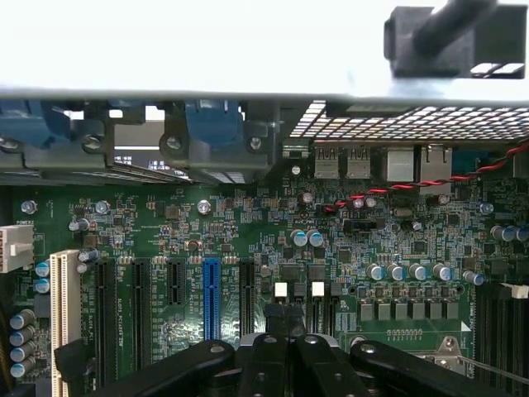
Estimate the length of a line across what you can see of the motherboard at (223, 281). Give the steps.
True size ≈ 29.1 cm
Edges: (17, 289), (504, 271)
Apparent size = √((504 − 17)² + (289 − 271)²) = 487 px
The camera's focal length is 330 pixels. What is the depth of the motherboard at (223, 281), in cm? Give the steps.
Depth = focal length × true size ÷ apparent size = 330 × 29.1 ÷ 487 = 19.7 cm
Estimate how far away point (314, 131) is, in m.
0.143
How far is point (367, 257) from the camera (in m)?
0.197
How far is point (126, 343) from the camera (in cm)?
19.2
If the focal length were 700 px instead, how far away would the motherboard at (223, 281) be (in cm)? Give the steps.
Depth = focal length × true size ÷ apparent size = 700 × 29.1 ÷ 487 = 41.8 cm
